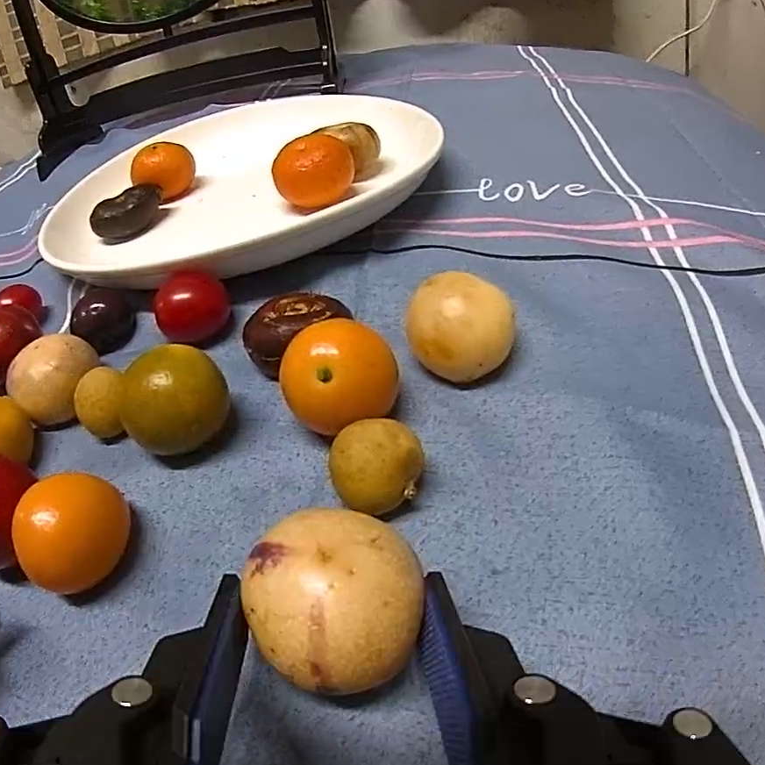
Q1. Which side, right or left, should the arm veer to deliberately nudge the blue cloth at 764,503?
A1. right

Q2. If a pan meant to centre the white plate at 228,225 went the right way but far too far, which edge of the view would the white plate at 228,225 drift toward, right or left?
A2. right

